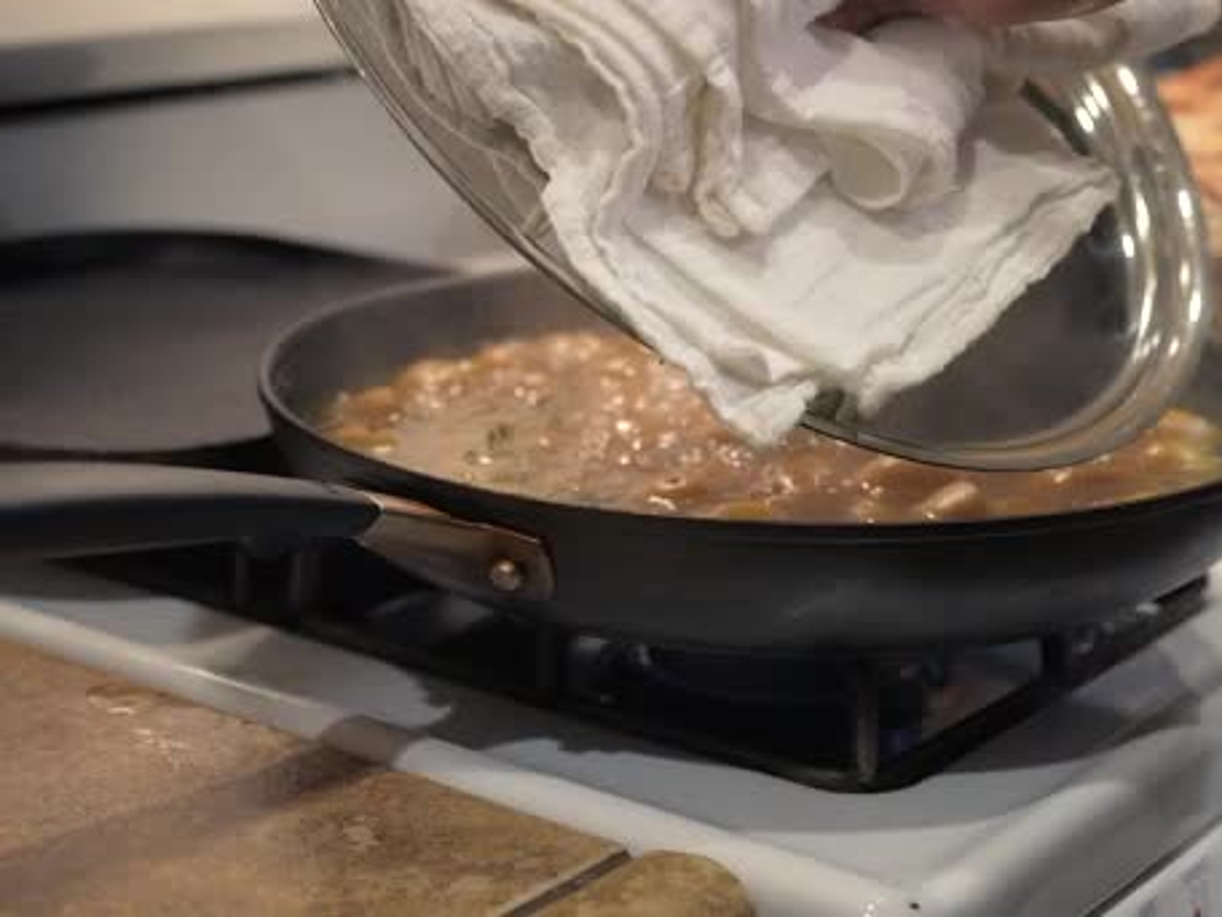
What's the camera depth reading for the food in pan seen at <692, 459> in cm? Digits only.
88.1
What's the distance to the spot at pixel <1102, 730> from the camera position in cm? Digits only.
83.2
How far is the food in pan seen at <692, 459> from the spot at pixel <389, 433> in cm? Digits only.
9.0
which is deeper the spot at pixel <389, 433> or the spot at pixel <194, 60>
spot at pixel <194, 60>
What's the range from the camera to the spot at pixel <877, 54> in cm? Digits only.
79.8
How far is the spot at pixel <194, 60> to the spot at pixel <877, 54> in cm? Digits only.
44.1
